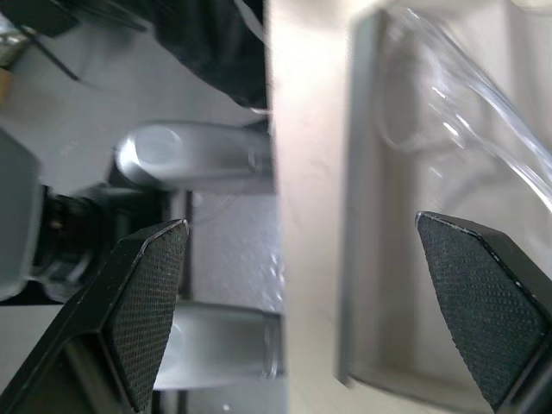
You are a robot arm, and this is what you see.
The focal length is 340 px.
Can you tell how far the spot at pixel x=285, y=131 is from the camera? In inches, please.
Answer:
7.5 in
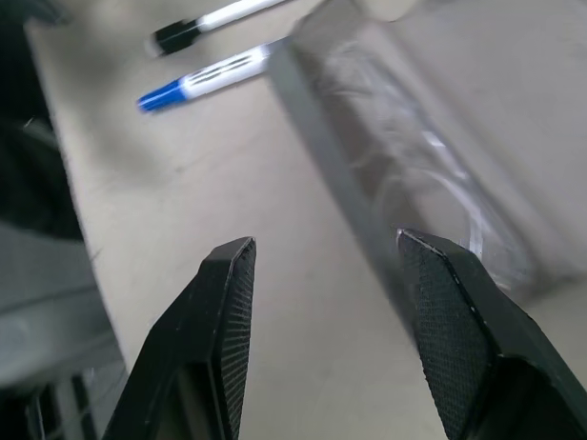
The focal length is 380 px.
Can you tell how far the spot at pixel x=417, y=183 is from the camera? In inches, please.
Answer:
6.6 in
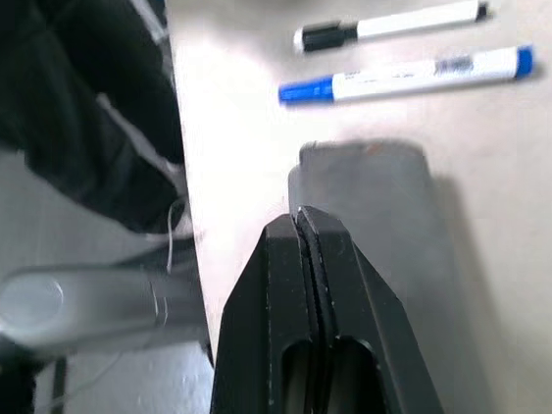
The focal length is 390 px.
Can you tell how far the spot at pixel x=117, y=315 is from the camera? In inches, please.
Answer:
16.9 in
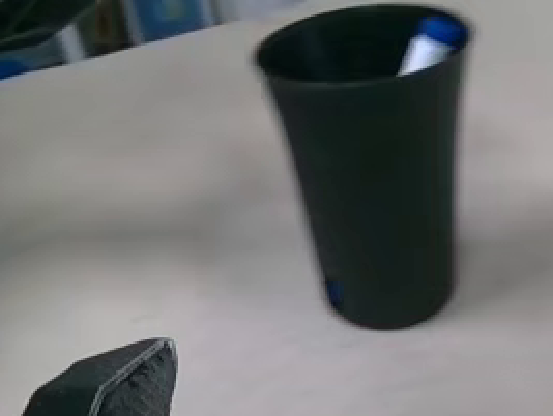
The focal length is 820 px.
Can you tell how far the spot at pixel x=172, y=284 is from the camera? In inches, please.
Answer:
15.7 in
